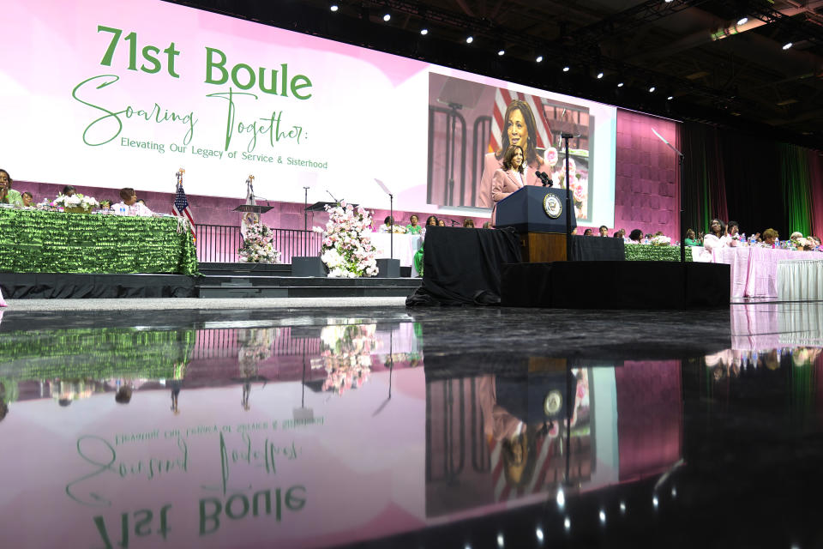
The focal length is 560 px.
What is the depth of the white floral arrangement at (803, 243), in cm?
778.7
